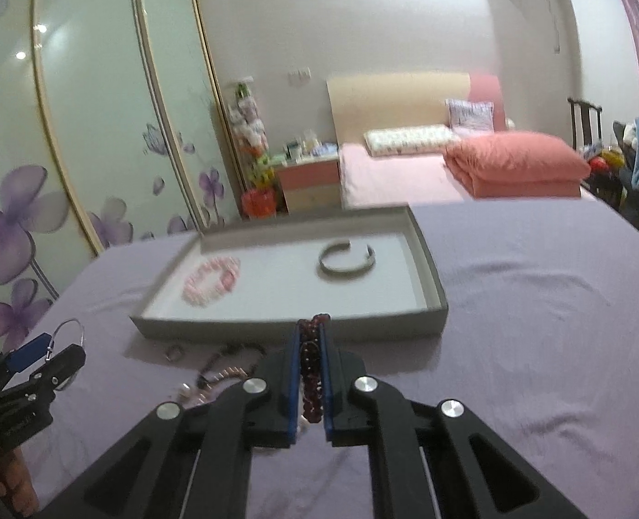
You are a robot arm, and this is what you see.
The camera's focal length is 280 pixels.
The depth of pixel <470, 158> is 107.4 cm.
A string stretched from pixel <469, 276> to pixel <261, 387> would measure 26.9 cm.
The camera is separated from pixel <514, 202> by 39.8 cm.
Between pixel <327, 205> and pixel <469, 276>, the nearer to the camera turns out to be pixel <469, 276>.
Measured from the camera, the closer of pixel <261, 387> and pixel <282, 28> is pixel <261, 387>.
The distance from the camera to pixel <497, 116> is 174.2 cm.
